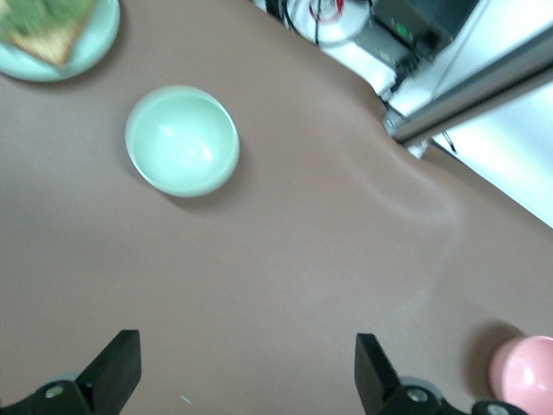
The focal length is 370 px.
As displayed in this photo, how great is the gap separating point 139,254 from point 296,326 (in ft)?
0.776

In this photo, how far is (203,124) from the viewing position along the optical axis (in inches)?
19.52

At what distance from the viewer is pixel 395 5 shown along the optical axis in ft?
1.638

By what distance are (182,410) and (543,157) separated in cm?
69.6

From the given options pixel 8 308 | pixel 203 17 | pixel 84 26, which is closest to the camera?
pixel 8 308

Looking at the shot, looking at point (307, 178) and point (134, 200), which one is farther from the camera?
point (307, 178)

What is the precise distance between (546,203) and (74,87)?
757 mm

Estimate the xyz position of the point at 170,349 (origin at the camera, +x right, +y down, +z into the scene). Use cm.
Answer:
(-13.9, 18.7, 47.4)

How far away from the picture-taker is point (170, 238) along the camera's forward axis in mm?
490

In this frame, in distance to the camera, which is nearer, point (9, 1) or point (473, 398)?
point (9, 1)

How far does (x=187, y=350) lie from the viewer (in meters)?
0.478

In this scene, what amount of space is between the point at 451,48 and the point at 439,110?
8.94 inches

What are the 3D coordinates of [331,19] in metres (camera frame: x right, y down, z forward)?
(0.086, -0.295, 0.577)

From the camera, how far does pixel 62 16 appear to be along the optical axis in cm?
46.6

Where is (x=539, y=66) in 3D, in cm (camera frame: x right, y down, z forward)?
(23.1, -12.4, 32.4)

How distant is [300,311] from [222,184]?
21.1 centimetres

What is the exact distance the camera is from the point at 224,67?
53.2 centimetres

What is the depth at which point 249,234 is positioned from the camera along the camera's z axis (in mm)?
512

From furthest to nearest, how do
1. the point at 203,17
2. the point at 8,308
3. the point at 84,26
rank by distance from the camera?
1. the point at 203,17
2. the point at 84,26
3. the point at 8,308

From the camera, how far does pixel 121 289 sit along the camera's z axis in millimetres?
470

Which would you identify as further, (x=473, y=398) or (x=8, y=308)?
(x=473, y=398)

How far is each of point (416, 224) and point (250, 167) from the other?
0.272 meters

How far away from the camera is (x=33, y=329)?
17.47 inches
